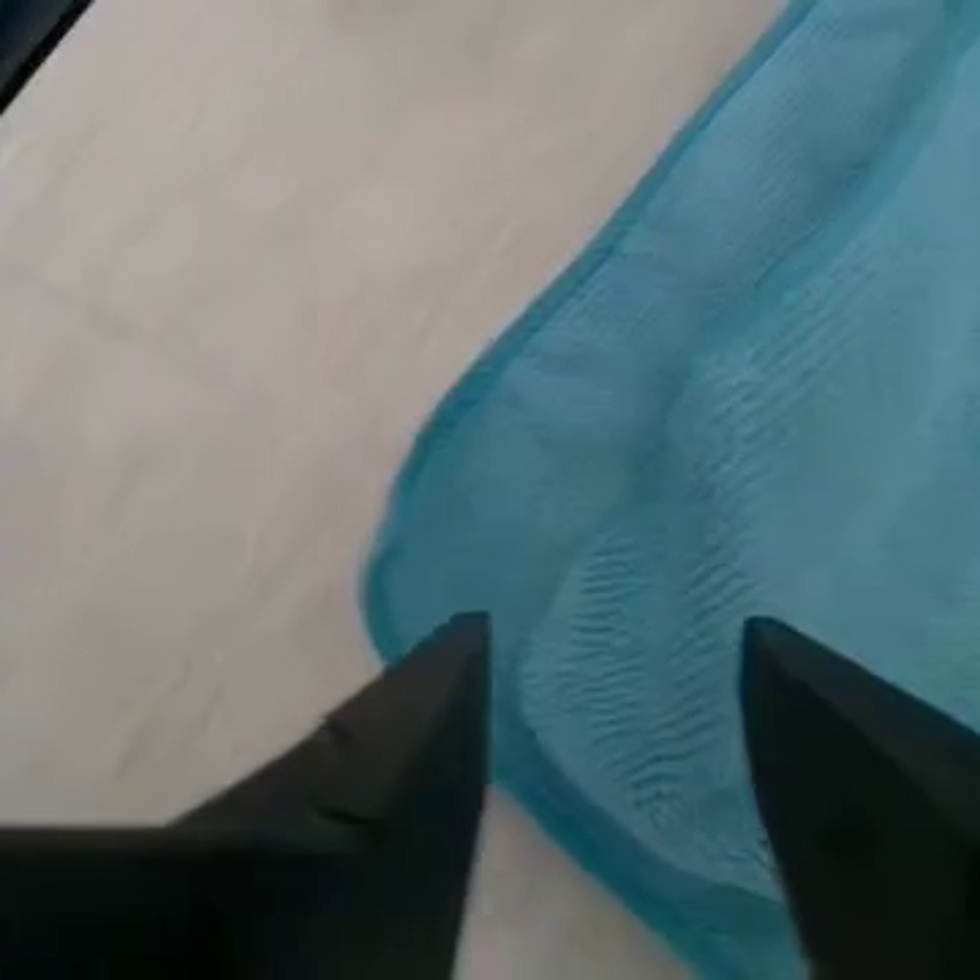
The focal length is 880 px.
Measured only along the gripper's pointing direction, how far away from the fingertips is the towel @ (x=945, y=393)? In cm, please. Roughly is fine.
Around 6 cm to go.
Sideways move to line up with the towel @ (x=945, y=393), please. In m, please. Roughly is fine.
0.06 m to the right to line up with the towel @ (x=945, y=393).
